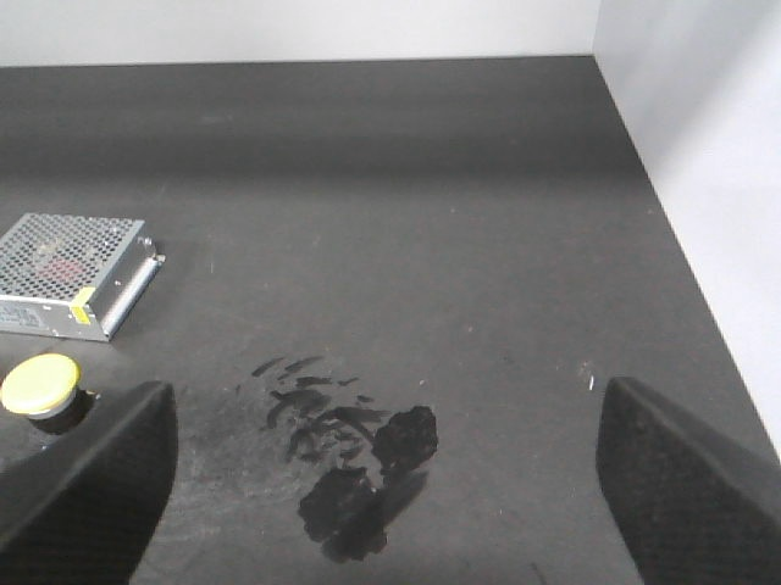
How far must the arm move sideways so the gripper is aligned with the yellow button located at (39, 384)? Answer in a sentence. The lateral move that lines the hand up with the yellow button located at (39, 384) is 18.9 centimeters to the left.
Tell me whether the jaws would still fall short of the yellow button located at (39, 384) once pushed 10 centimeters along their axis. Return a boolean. true
